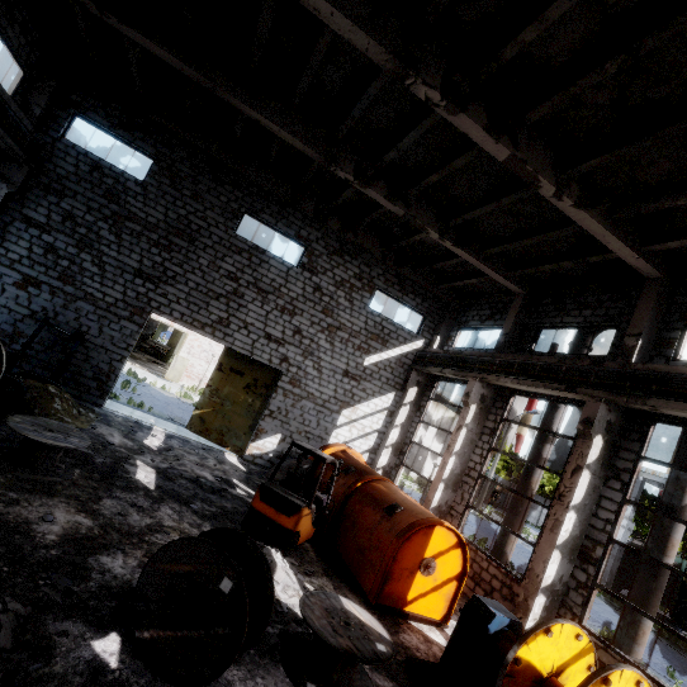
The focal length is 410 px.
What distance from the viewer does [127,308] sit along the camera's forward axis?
14548mm

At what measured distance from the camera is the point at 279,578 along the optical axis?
7.84 meters

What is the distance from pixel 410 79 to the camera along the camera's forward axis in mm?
8181

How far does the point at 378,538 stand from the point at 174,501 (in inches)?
192

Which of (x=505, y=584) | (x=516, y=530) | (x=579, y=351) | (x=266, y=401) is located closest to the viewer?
(x=505, y=584)

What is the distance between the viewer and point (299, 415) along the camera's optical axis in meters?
16.9

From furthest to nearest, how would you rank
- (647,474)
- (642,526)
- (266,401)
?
(642,526) > (647,474) > (266,401)

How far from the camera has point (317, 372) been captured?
676 inches

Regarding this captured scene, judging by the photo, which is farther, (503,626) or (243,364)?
(243,364)

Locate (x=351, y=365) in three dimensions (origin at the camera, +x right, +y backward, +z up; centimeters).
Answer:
(35, -1774, -100)

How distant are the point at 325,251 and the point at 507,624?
45.5 ft

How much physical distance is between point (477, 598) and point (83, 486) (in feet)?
26.4

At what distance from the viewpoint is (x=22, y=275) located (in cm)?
1339

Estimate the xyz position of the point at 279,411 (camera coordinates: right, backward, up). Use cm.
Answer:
(-265, -1663, -282)

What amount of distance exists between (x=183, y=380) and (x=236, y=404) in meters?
18.1

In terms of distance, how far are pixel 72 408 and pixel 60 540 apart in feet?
23.7

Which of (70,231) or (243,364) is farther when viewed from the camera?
(243,364)

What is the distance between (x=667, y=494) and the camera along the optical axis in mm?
9793

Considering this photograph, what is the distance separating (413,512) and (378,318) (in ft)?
32.3

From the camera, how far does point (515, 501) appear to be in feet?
43.4

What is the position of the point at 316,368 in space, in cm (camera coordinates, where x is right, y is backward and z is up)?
(-117, -1717, -107)

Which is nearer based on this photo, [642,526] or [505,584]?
[505,584]

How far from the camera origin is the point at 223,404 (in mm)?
16934
